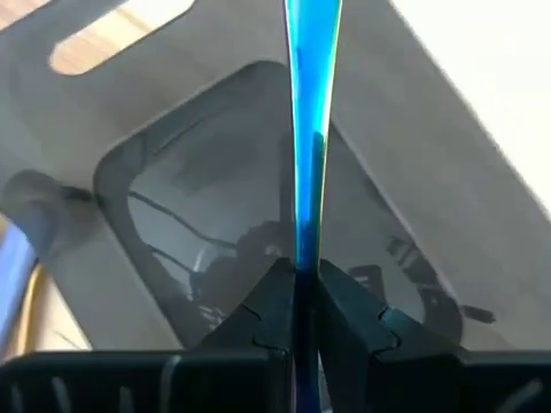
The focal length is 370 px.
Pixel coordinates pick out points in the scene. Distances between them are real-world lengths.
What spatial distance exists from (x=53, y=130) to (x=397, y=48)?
189 mm

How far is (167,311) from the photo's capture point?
0.183 metres

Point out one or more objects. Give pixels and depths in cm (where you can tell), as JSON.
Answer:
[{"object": "dark grey bin", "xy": [459, 218], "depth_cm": 18.8}, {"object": "slim blue-teal spoon handle", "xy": [310, 126]}]

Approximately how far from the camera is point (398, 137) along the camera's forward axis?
19.4 centimetres

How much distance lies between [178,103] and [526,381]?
7.54 inches

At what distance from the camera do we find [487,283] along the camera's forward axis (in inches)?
7.24

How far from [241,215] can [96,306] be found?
3.36 inches

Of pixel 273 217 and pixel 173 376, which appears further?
pixel 273 217

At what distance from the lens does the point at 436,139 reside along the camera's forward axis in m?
0.194

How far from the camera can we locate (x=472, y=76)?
19.9 centimetres

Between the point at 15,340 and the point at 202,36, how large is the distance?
0.599 feet

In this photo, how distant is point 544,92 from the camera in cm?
19.8

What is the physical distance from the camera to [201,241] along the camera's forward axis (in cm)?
18.7

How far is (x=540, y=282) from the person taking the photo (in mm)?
184

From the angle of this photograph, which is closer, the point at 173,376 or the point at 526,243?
the point at 173,376

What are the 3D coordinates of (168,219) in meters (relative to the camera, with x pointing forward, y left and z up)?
(0.188, 0.055, -0.007)

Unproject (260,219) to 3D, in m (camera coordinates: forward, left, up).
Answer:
(0.188, 0.008, -0.007)
